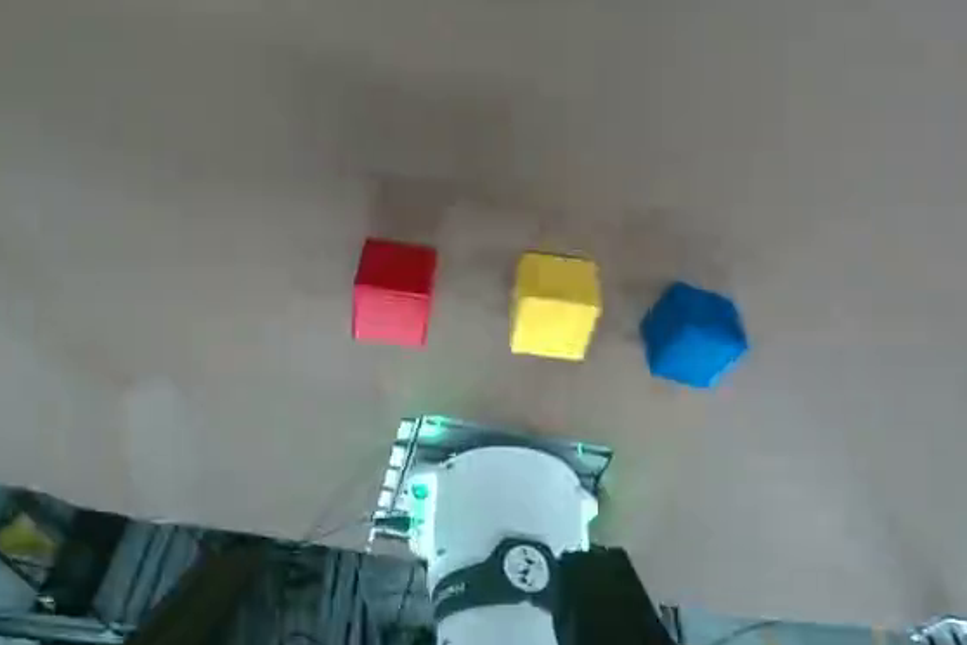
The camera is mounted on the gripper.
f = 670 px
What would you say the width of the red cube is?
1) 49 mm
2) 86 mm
1) 49 mm
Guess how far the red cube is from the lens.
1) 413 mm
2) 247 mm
1) 413 mm
